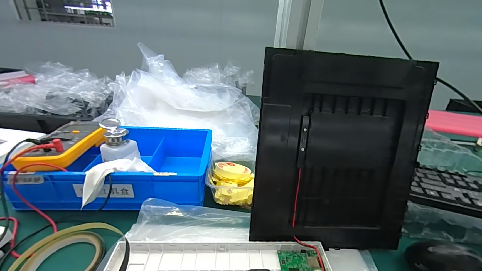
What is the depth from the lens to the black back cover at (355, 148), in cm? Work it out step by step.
Edges: (344, 53), (326, 249)
True size parallel to the image plane: about 28.9 cm
Size in the image = sqrt((344 - 326)^2 + (249 - 53)^2) = 197 px
Focal length: about 220 px
Distance = focal length * true size / size in the image = 220 * 28.9 / 197 = 32.3 cm
